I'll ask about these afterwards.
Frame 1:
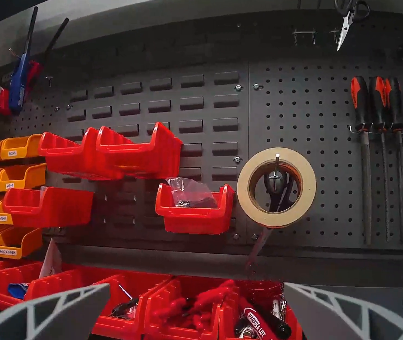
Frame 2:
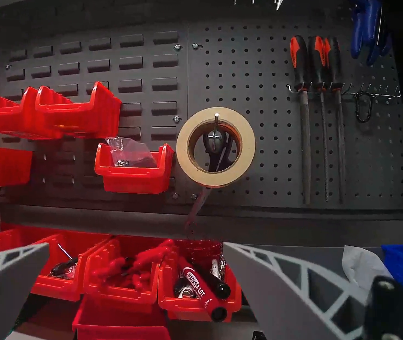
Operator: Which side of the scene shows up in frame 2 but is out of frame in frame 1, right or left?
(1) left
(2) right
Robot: (2)
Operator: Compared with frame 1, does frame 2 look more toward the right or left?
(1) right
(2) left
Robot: (1)
